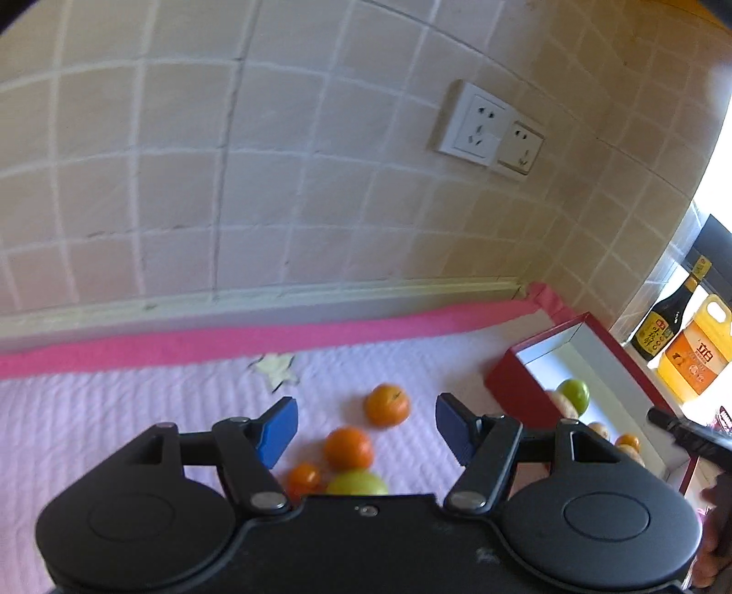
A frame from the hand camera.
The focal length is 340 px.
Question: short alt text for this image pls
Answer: Gripper over a kitchen table with fruit

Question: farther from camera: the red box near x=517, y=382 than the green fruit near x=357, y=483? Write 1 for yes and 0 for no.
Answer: 1

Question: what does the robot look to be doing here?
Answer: It looks like it's reaching for produce on the table, possibly to sort it into the open box.

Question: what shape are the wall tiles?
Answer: The wall tiles are roughly square.

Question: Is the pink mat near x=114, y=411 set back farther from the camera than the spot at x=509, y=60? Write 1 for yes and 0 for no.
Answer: 0

